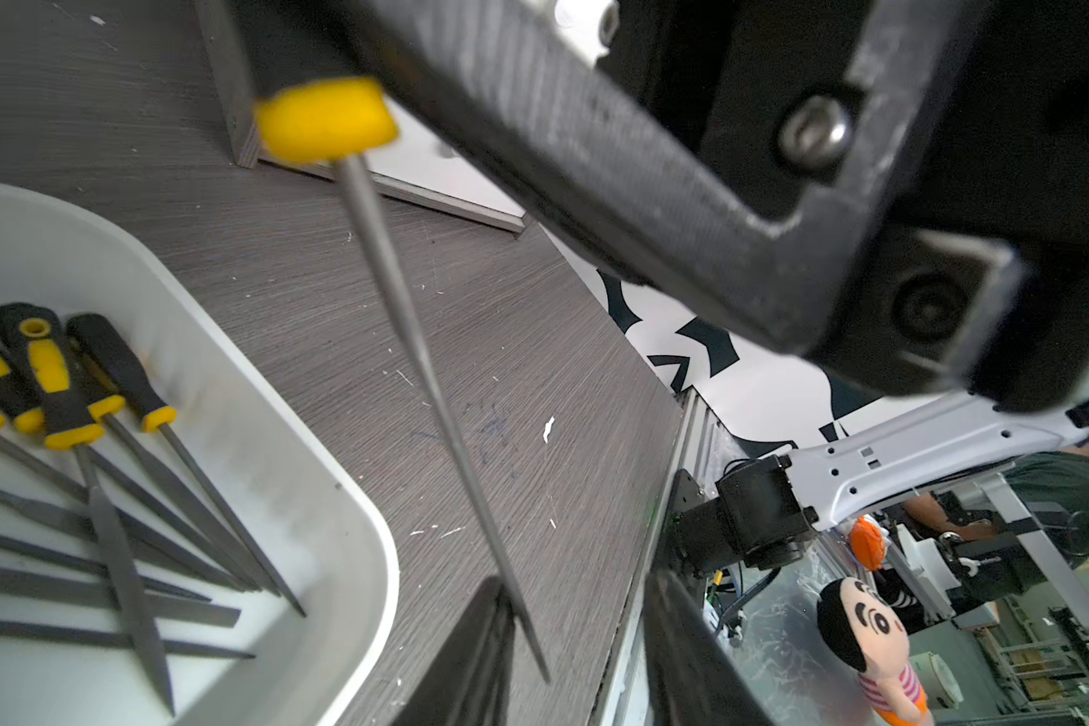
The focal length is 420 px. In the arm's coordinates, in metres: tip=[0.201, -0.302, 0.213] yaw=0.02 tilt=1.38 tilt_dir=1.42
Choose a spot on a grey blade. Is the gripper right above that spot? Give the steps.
Grey blade: pixel (91, 640)
Going straight down, the gripper lands at: (345, 709)
Error right in the picture ~ -0.087 m
Error up in the picture ~ 0.019 m
Picture right, in the arm's axes = (cos(yaw), sin(yaw)) = (cos(0.02), sin(0.02)) = (1.000, 0.020)
Picture up, in the arm's axes = (-sin(yaw), cos(yaw)) = (-0.020, 1.000)
Move = error right * picture right + error up * picture up = -0.087 * (1.000, 0.020) + 0.019 * (-0.020, 1.000) = (-0.087, 0.017) m
New position = tip + move = (0.201, -0.302) + (-0.087, 0.017) = (0.114, -0.285) m
Length of the move = sqrt((-0.087)**2 + 0.017**2) = 0.089 m
Lined up (within 0.02 m)? 0.089 >= 0.02, so no
